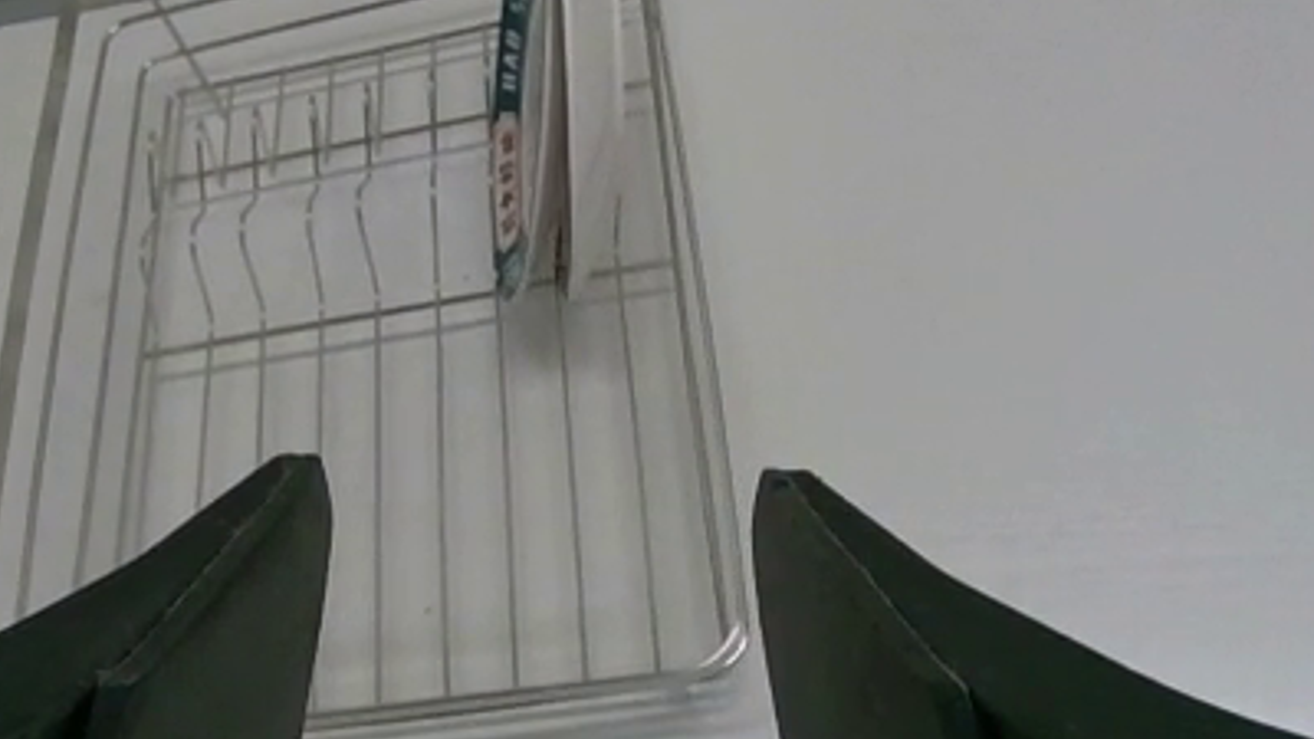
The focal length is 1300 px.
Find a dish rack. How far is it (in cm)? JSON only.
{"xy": [271, 218], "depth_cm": 70.5}
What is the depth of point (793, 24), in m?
0.682
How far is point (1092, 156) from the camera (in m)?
0.601
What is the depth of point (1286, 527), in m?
0.503
